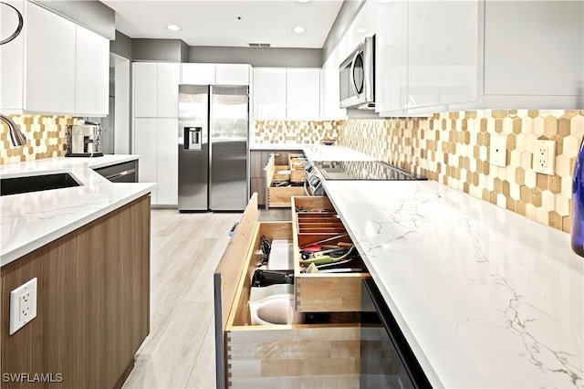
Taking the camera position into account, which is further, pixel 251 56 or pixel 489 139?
pixel 251 56

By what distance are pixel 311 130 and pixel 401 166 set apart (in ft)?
13.3

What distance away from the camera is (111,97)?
589cm

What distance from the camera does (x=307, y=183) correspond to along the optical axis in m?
3.91

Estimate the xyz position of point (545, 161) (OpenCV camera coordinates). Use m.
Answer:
(0.75, -0.10, 1.22)

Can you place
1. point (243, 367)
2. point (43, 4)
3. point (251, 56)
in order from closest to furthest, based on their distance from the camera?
point (243, 367) < point (43, 4) < point (251, 56)

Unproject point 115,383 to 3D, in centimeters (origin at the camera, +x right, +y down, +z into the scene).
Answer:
(-77, 83, 181)

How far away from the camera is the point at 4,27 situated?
109 inches

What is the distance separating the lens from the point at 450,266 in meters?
0.93

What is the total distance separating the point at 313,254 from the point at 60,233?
905 millimetres

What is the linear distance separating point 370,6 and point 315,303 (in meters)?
2.18

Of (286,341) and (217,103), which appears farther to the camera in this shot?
(217,103)

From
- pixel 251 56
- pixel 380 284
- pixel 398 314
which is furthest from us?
pixel 251 56

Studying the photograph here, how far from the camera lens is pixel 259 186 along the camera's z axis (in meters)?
6.29

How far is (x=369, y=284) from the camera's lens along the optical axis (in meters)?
1.11

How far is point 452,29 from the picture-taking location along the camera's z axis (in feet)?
3.77

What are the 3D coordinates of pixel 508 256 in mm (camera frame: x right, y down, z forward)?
(517, 147, 988)

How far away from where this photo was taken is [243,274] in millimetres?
1455

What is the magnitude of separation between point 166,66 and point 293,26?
199cm

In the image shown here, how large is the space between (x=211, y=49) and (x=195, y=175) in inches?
81.5

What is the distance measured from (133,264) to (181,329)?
663 millimetres

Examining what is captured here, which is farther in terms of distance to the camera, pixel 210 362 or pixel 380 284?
pixel 210 362

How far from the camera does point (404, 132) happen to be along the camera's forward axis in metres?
2.77
